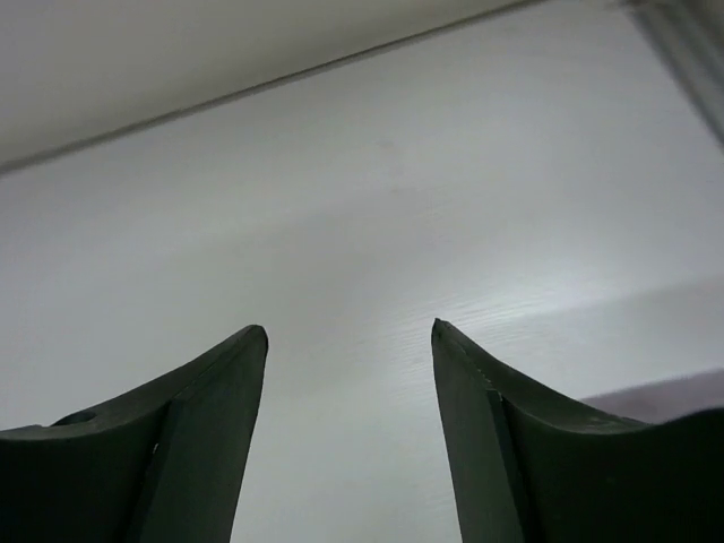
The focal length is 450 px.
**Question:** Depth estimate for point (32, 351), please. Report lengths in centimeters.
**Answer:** Its depth is about 41.8 cm.

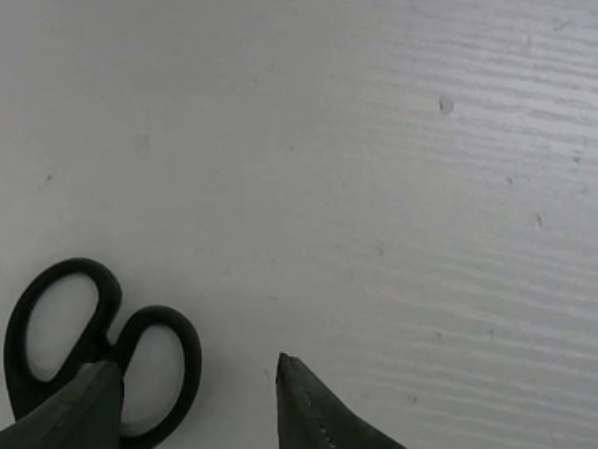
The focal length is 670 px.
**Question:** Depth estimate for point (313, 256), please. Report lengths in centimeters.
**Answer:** Its depth is about 20.1 cm.

